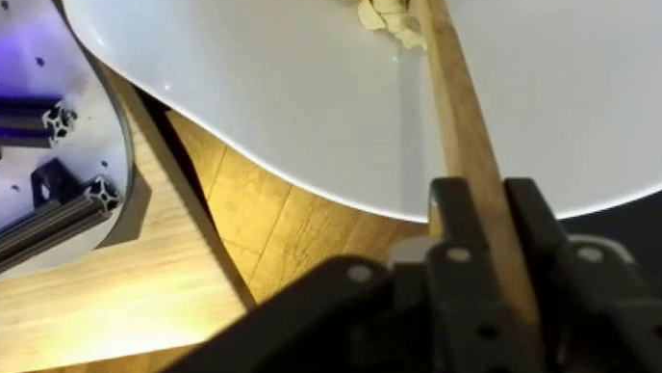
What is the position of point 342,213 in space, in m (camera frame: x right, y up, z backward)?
(0.024, -0.056, -1.485)

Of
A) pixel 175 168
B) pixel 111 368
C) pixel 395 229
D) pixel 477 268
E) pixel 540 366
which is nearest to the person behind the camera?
pixel 540 366

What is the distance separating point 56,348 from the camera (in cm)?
63.4

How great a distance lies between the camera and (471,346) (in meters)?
0.095

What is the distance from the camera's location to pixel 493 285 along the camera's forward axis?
4.64 inches

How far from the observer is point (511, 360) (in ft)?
0.302

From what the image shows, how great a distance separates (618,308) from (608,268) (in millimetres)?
21

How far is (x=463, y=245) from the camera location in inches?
5.19

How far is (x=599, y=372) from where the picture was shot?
0.107 metres

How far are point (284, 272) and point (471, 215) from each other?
1.472 metres

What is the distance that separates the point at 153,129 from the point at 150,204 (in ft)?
0.193

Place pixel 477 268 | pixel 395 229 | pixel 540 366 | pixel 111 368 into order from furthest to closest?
pixel 111 368
pixel 395 229
pixel 477 268
pixel 540 366

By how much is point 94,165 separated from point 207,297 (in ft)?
0.449

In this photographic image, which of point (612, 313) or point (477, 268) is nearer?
point (612, 313)

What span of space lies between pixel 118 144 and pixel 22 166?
8.1 cm

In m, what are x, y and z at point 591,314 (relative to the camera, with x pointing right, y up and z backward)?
(0.041, -0.020, -0.110)

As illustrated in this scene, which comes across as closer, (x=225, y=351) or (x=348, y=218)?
(x=225, y=351)

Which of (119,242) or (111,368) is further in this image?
(111,368)

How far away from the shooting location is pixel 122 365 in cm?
191.3

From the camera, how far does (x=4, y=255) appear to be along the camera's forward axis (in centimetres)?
53.6

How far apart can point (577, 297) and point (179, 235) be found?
44.2cm

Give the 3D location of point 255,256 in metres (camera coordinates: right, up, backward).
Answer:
(-0.167, -0.156, -1.593)

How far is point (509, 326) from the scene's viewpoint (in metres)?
0.099
